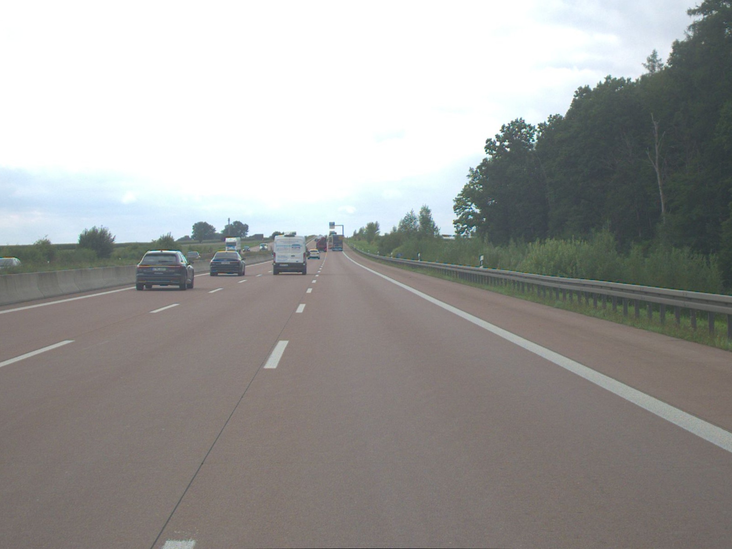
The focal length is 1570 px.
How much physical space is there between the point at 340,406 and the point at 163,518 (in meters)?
6.37

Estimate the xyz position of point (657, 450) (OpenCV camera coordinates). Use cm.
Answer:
(223, 134, 1200)

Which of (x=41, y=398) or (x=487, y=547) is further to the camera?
(x=41, y=398)

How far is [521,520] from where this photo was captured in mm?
8849

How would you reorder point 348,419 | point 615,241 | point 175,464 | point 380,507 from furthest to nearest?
point 615,241
point 348,419
point 175,464
point 380,507

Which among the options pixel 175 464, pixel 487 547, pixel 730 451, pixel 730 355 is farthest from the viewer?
pixel 730 355

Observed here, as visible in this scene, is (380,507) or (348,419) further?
(348,419)

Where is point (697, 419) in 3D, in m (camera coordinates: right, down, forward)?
(2.99, 1.29, 14.12)

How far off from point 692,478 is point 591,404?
187 inches

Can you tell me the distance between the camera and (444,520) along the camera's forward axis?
887 cm

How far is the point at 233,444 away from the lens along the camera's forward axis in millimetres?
12177

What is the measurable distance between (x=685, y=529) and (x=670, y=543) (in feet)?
1.16

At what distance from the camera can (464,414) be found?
14.4 m

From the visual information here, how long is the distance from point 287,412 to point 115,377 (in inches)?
170

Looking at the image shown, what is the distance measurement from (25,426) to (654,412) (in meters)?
5.77

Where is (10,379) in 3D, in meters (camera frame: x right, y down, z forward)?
(-4.07, 1.20, 17.99)

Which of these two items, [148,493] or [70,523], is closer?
[70,523]

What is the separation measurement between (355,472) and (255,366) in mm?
9588

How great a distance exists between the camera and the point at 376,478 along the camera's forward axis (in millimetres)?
10490

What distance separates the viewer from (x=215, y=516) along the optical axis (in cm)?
892

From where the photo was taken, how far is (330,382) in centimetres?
1792

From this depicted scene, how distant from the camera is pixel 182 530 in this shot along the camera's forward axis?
8432 mm

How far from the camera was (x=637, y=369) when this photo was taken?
64.6ft
